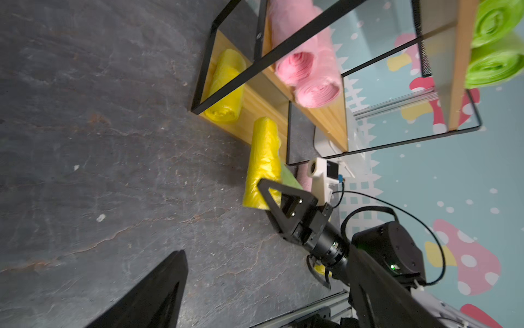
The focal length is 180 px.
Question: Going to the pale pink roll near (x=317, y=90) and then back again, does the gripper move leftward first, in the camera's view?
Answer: no

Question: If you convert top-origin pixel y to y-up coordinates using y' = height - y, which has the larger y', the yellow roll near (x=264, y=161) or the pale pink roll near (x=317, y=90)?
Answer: the pale pink roll

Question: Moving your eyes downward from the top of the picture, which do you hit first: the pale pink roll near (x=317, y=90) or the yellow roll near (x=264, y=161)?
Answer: the pale pink roll

